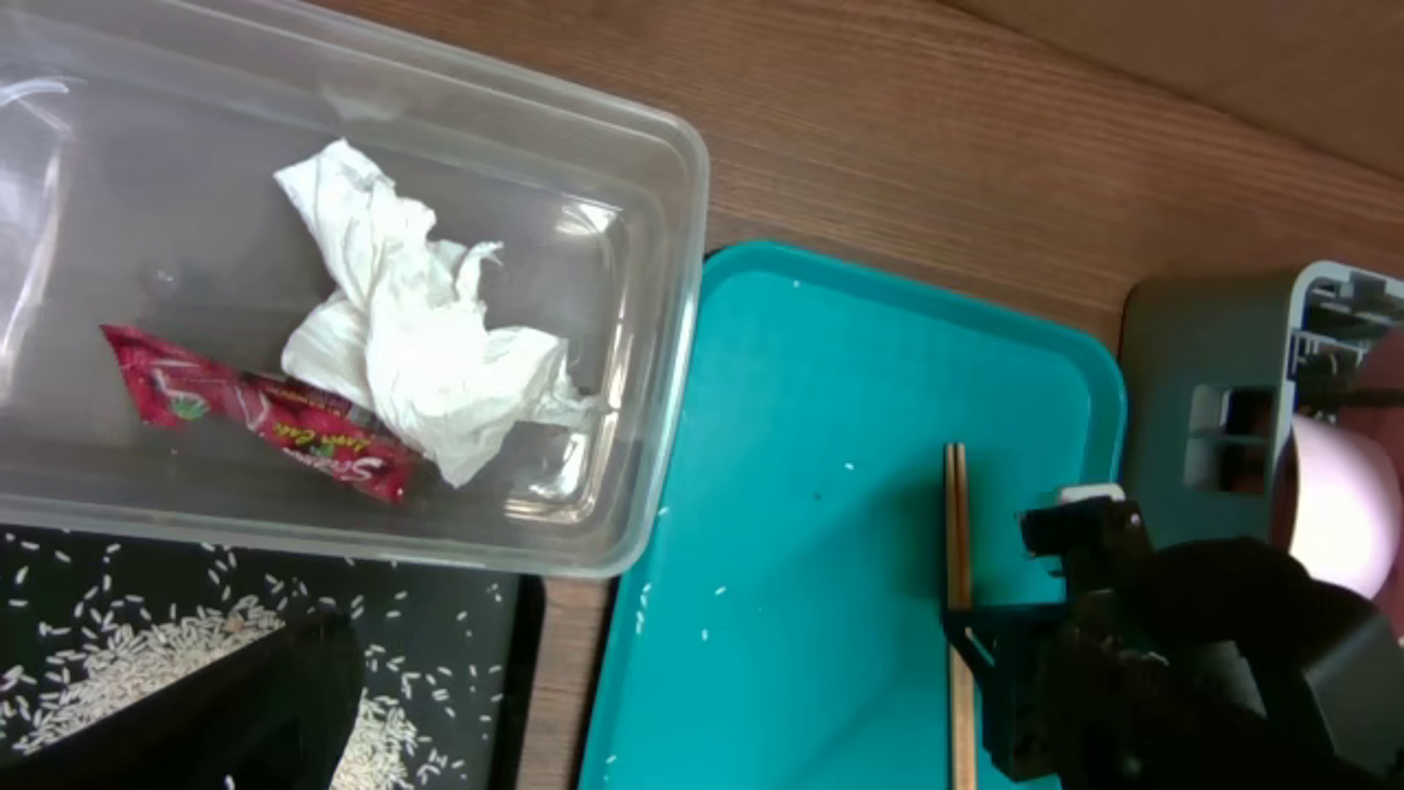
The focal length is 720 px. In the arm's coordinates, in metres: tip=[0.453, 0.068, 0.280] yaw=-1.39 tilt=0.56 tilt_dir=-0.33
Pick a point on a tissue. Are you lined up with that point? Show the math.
Tissue: pixel (398, 347)
Spot straight below the gripper: (540, 474)
Offset right in the picture ≈ -0.063 m
Offset up in the picture ≈ 0.059 m
Picture right, in the arm's axes = (cos(yaw), sin(yaw)) = (cos(-1.39), sin(-1.39)) = (0.180, -0.984)
Picture up, in the arm's axes = (-sin(yaw), cos(yaw)) = (0.984, 0.180)
Move = offset right × picture right + offset up × picture up = -0.063 × (0.180, -0.984) + 0.059 × (0.984, 0.180) = (0.047, 0.073) m
New position = tip + move = (0.453, 0.068) + (0.047, 0.073) = (0.500, 0.141) m
Distance to move = √(0.047² + 0.073²) = 0.087 m
Lined up (within 0.02 m)? 0.087 ≥ 0.02, so no
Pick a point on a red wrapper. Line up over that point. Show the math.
Red wrapper: pixel (187, 387)
Spot straight below the gripper: (540, 474)
Offset right in the picture ≈ -0.150 m
Offset up in the picture ≈ 0.042 m
Picture right, in the arm's axes = (cos(yaw), sin(yaw)) = (cos(-1.39), sin(-1.39)) = (0.180, -0.984)
Picture up, in the arm's axes = (-sin(yaw), cos(yaw)) = (0.984, 0.180)
Move = offset right × picture right + offset up × picture up = -0.150 × (0.180, -0.984) + 0.042 × (0.984, 0.180) = (0.014, 0.155) m
New position = tip + move = (0.453, 0.068) + (0.014, 0.155) = (0.467, 0.223) m
Distance to move = √(0.014² + 0.155²) = 0.156 m
Lined up already (within 0.02 m)? 0.156 ≥ 0.02, so no
